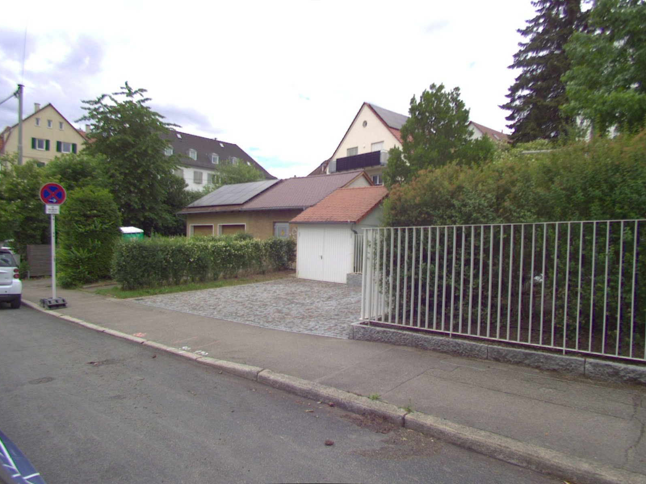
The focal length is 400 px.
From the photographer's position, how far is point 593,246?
4553 mm

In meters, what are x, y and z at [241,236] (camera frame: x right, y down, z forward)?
(-4.03, -0.25, 19.85)

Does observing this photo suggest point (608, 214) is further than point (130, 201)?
No

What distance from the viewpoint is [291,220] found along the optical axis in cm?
1969

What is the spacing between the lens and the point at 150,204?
27.9m

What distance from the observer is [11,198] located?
18.2 meters

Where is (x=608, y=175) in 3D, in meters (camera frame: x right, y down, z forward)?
(3.12, -0.70, 4.45)

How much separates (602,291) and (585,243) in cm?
55

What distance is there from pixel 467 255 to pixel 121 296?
10.0 meters

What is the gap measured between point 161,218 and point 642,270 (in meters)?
28.7

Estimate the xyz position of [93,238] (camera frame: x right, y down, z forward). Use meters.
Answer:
(-8.31, -0.13, 14.41)

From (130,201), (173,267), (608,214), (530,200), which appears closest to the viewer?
(608,214)

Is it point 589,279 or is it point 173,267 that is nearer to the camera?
point 589,279

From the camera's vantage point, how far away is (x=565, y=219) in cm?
475

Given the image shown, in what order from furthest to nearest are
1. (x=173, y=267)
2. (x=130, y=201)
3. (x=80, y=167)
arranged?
(x=130, y=201) → (x=80, y=167) → (x=173, y=267)

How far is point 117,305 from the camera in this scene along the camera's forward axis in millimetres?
10361

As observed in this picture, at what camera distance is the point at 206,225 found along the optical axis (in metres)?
24.8

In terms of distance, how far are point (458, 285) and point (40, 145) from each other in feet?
221

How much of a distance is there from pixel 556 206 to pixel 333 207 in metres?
12.4

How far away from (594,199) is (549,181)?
536 millimetres

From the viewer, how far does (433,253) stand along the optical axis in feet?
19.8

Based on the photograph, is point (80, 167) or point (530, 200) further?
point (80, 167)

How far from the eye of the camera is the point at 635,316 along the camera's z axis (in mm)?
4599
